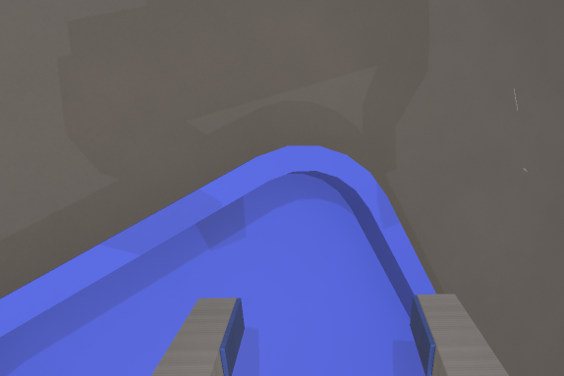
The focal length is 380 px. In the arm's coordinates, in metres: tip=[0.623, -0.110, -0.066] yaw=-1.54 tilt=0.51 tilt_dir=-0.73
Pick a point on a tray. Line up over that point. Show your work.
Tray: at (261, 249)
Spot straight below the gripper: (292, 285)
Offset right in the image ≈ -0.010 m
Offset up in the image ≈ 0.012 m
Image right, in the arm's axes = (cos(yaw), sin(yaw)) = (cos(-1.54), sin(-1.54)) = (0.031, -1.000)
Image up, in the arm's axes = (-sin(yaw), cos(yaw)) = (1.000, 0.031)
Move = offset right · image right + offset up · image up = -0.010 · (0.031, -1.000) + 0.012 · (1.000, 0.031) = (0.012, 0.010) m
Target = tip + move = (0.623, -0.110) + (0.012, 0.010) = (0.635, -0.100) m
Length of the move = √(0.012² + 0.010²) = 0.016 m
Lined up already (within 0.02 m)? 0.016 < 0.02, so yes
